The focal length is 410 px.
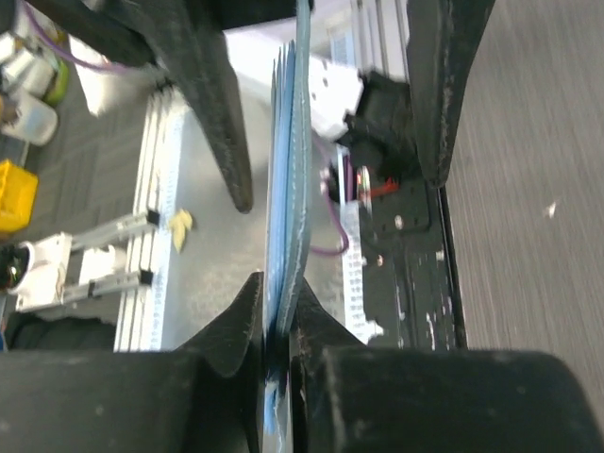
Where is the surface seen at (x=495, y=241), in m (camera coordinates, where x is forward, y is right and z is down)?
(0.447, 0.208, 0.016)

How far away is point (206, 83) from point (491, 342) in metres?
0.402

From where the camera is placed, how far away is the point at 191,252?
2.266ft

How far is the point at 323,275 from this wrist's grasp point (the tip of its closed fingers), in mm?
398

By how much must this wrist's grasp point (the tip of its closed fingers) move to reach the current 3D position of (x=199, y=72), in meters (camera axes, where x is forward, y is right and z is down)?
(-0.026, -0.022, -0.067)

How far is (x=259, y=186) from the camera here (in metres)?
0.652

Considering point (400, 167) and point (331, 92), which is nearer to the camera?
point (331, 92)

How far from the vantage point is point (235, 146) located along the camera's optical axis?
13.8 cm

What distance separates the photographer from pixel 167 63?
4.79 inches

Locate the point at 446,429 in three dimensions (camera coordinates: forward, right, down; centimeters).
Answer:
(3.0, 1.1, 1.5)

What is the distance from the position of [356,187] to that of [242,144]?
1.393ft

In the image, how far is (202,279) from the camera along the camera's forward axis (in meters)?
0.656

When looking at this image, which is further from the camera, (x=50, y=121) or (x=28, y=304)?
(x=50, y=121)

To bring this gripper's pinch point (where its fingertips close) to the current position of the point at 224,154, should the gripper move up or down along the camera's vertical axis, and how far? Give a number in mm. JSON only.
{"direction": "up", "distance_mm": 44}

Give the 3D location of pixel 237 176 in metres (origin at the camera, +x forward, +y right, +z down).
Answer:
(0.143, -0.023, -0.018)

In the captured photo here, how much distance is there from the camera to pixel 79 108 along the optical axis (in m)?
3.039

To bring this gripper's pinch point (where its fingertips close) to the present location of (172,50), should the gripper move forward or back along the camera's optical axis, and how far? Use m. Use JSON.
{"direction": "back", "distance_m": 0.030}

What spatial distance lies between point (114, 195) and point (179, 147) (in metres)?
1.808

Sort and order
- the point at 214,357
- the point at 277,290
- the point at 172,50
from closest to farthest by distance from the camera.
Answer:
the point at 214,357 → the point at 277,290 → the point at 172,50

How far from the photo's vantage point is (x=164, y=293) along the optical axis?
27.33 inches

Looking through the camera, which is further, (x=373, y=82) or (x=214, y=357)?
(x=373, y=82)

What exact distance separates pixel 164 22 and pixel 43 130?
3.668m

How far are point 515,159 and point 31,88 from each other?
12.225ft

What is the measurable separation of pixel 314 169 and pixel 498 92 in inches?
9.99

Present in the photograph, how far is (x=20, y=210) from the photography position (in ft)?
9.569

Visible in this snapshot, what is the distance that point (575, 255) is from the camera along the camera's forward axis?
40.5cm

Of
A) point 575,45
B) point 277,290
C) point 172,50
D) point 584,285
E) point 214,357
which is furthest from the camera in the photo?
point 575,45
